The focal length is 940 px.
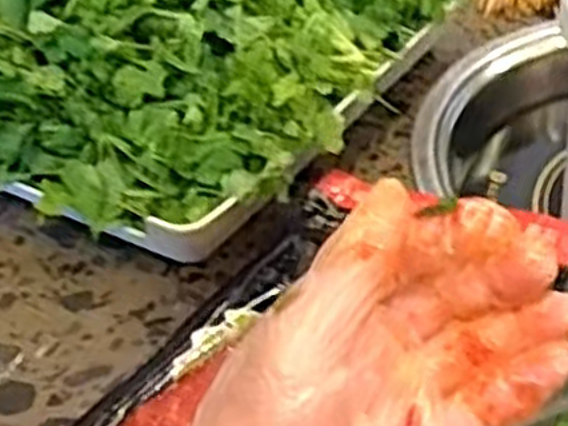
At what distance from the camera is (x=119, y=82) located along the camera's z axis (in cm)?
49.8

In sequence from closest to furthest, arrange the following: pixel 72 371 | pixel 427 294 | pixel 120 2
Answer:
pixel 427 294, pixel 72 371, pixel 120 2

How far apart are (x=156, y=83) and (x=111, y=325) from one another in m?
0.126

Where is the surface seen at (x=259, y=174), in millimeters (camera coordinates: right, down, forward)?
(-12, -19, 478)

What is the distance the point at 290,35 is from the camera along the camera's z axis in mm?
524

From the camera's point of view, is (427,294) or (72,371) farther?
(72,371)

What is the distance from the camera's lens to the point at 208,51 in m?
0.508

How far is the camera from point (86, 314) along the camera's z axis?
0.486m

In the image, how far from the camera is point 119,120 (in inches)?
19.35

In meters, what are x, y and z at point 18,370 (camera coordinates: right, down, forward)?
(-0.125, 0.075, 0.457)

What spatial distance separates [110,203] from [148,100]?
2.22 inches

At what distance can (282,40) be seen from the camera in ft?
1.698

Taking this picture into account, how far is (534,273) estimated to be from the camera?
294 millimetres

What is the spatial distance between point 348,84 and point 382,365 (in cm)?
27.4

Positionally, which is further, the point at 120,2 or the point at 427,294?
the point at 120,2

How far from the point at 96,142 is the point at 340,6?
0.163 m

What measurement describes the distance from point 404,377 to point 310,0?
12.19 inches

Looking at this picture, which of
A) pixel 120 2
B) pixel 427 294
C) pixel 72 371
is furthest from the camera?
pixel 120 2

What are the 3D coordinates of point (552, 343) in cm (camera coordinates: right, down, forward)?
(8.5, 4.1, 28.8)

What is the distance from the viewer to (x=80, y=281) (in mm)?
508

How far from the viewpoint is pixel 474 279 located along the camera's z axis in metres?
0.302

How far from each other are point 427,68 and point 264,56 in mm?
196
